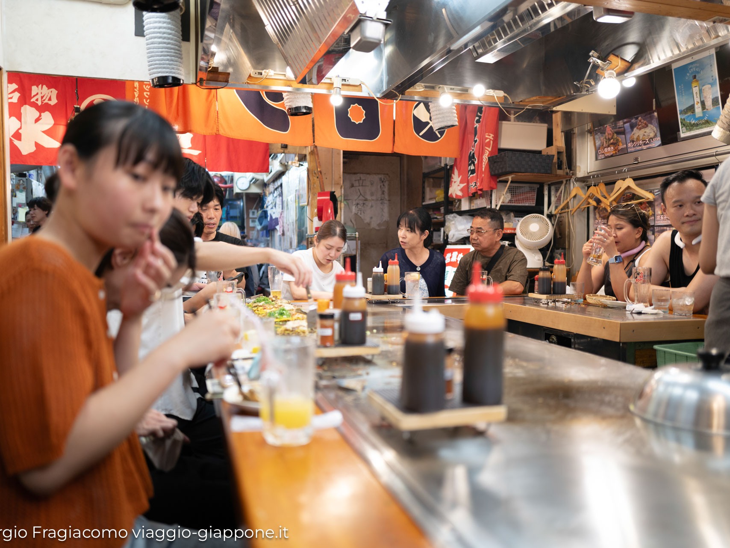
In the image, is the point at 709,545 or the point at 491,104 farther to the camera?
the point at 491,104

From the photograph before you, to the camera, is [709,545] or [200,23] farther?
[200,23]

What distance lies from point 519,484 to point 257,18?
353cm

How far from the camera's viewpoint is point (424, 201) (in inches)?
372

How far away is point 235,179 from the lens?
517 inches

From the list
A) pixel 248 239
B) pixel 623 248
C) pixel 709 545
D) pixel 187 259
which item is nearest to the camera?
pixel 709 545

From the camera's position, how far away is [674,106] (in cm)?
554

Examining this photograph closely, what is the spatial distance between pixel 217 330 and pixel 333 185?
652cm

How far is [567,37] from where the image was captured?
355 centimetres

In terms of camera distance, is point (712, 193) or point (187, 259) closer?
point (187, 259)

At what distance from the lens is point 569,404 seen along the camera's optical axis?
129 cm

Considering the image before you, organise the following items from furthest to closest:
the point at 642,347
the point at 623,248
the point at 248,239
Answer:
the point at 248,239 → the point at 623,248 → the point at 642,347

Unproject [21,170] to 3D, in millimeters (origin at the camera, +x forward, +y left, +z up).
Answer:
(6343, 4226, 1273)

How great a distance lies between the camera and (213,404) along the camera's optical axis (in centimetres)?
237

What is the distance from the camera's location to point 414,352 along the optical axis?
3.38ft

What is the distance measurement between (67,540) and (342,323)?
98 centimetres

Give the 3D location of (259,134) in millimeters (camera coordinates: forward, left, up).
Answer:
(5733, 1174, 1546)

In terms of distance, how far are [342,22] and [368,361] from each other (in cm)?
174

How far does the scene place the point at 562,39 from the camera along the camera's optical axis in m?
3.57

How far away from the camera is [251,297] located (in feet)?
13.3

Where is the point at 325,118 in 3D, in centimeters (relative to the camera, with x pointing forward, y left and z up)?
(591, 46, 177)

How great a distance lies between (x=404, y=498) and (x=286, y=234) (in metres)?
9.75

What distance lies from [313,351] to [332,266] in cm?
358
